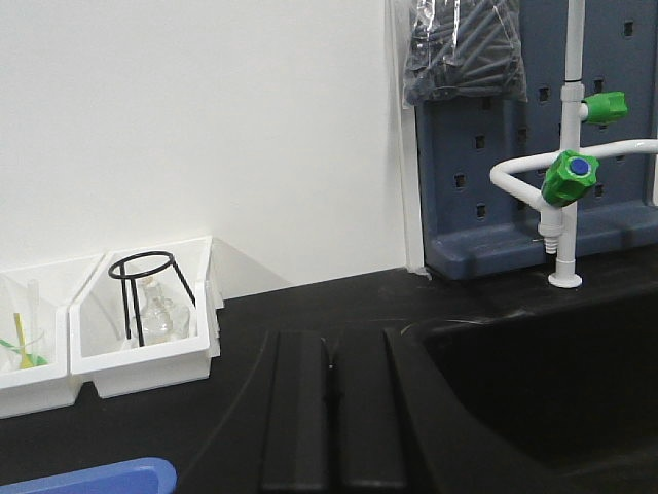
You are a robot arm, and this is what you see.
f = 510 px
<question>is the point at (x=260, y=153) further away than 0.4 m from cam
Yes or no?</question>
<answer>Yes.</answer>
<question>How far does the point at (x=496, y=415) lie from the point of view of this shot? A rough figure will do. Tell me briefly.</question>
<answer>The point at (x=496, y=415) is at a depth of 0.71 m.</answer>
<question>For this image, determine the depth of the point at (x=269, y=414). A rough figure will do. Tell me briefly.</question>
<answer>The camera depth at the point at (x=269, y=414) is 0.08 m.</answer>
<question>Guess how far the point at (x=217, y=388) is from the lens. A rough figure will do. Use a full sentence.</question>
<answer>Along the camera's viewing axis, the point at (x=217, y=388) is 0.61 m out.</answer>
